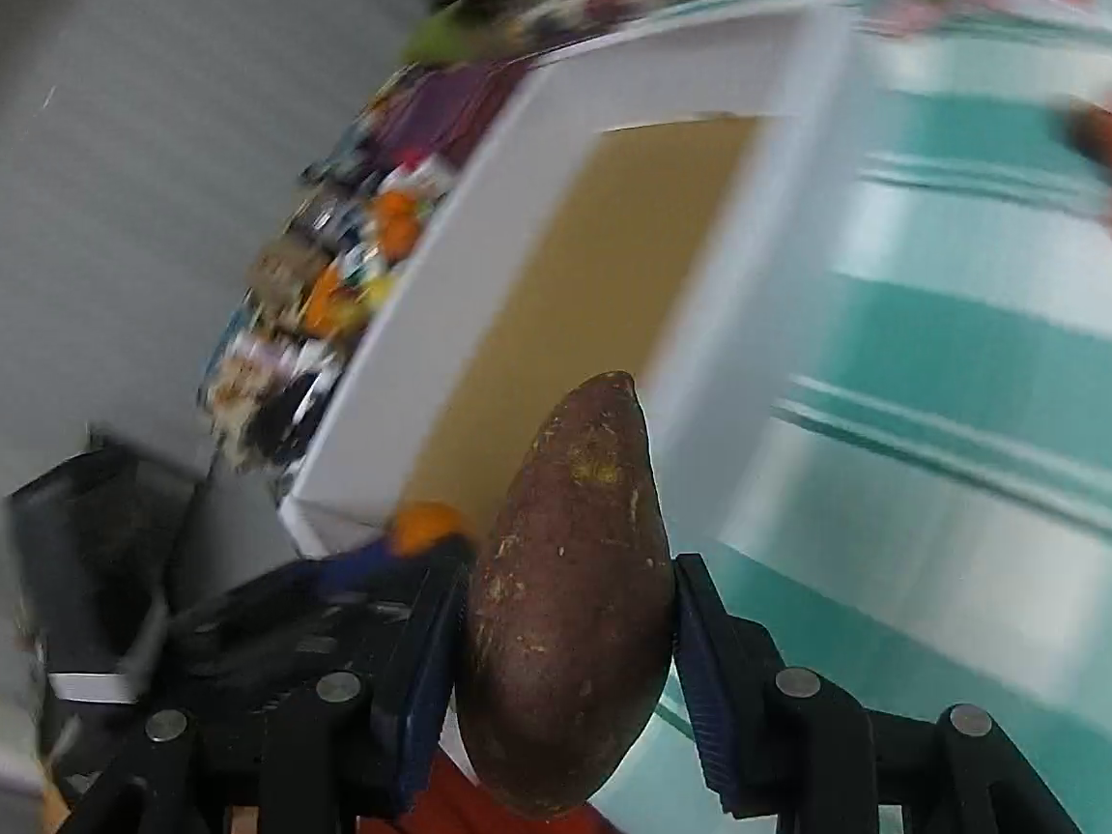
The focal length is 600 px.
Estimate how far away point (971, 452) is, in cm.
23.6
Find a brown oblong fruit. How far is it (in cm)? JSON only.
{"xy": [566, 633], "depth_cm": 9.3}
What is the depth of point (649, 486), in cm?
11.4
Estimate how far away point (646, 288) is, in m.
0.415
